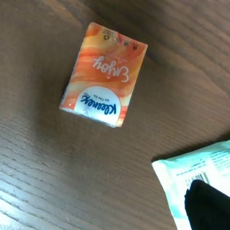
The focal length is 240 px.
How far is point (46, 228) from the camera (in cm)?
20.7
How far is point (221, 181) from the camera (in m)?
0.207
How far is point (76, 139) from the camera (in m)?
0.215
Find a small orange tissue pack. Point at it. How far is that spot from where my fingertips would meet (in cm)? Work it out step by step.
Where the fingertips would meet: at (81, 193), depth: about 9.5 cm
Small orange tissue pack: at (103, 75), depth: about 19.2 cm
Forward = object depth - fingertip depth = 19.2 - 9.5 = 9.7 cm
Right of the fingertips: about 1.7 cm
Down from the fingertips: about -6.1 cm
Straight-line distance = sqrt(forward^2 + right^2 + down^2) = sqrt(9.7^2 + 1.7^2 + (-6.1)^2) = 11.6 cm
